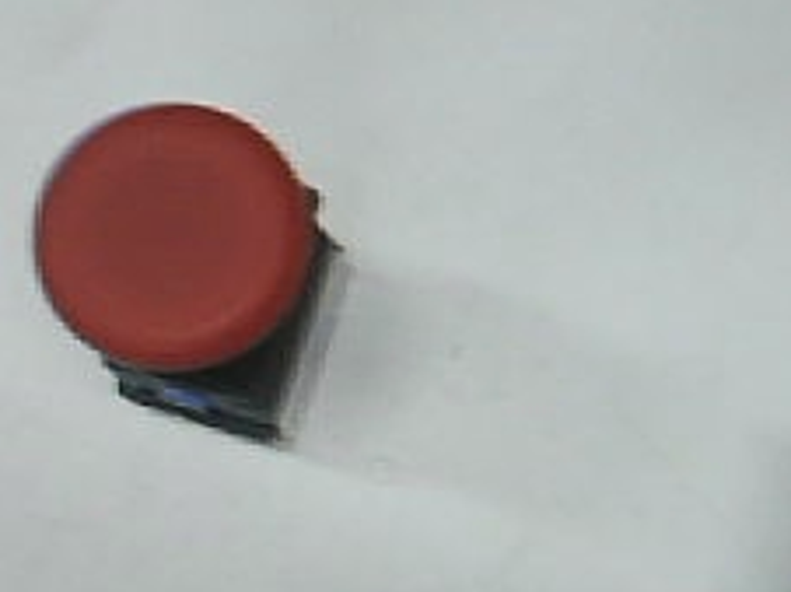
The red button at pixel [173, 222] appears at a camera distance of 0.241 metres.
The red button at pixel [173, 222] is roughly 0.038 metres across.
